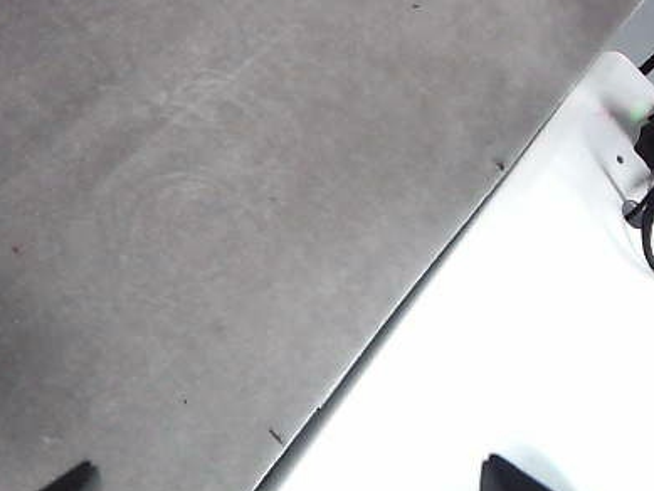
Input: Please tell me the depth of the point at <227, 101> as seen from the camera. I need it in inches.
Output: 15
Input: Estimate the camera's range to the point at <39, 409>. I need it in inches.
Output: 12
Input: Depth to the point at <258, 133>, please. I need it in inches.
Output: 16
